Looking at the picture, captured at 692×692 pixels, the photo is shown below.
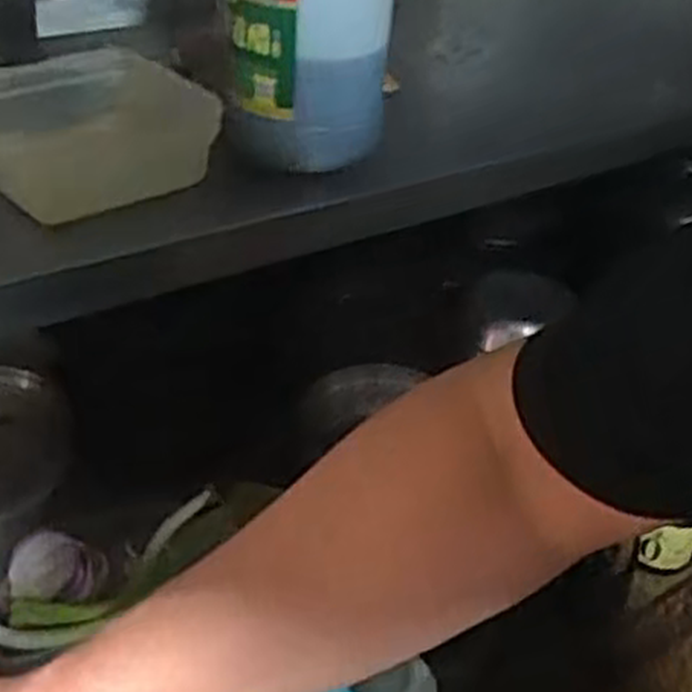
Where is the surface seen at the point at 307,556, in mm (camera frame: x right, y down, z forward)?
(-15, 82, 387)

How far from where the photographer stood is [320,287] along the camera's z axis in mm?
1061

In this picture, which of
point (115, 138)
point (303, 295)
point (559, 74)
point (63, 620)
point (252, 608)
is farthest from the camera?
point (303, 295)

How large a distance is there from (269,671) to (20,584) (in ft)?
1.721

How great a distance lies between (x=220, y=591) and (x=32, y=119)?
453 millimetres

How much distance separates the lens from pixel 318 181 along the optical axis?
0.706 meters

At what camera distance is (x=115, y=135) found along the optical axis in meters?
0.682

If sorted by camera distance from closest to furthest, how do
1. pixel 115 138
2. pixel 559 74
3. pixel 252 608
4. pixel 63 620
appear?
pixel 252 608 < pixel 115 138 < pixel 63 620 < pixel 559 74

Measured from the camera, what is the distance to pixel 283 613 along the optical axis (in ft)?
1.257

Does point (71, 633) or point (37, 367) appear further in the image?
point (37, 367)

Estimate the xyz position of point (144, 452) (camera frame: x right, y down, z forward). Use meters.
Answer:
(-0.210, 0.110, 1.022)

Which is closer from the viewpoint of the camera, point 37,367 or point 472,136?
point 472,136

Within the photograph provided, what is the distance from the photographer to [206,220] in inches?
25.59

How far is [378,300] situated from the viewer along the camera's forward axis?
1.105 metres

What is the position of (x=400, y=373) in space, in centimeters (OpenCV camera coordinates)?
(6.2, 3.0, 111.8)

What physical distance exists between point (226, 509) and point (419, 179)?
16.24 inches

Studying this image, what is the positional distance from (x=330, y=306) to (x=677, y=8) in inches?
23.19

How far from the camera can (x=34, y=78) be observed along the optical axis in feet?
2.282

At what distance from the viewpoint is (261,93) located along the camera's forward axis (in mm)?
667

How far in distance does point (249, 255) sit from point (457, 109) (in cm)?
28.1

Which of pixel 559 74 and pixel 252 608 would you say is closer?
pixel 252 608

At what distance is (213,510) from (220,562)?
580 mm

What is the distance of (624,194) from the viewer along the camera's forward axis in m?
1.169
